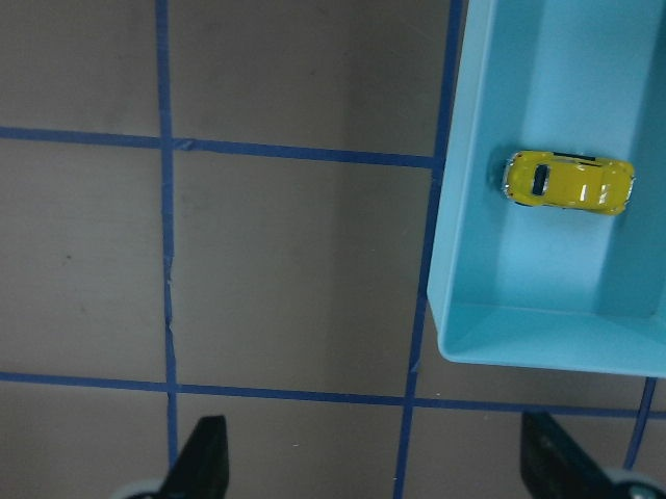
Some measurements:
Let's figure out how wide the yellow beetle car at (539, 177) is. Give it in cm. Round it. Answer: Roughly 4cm.
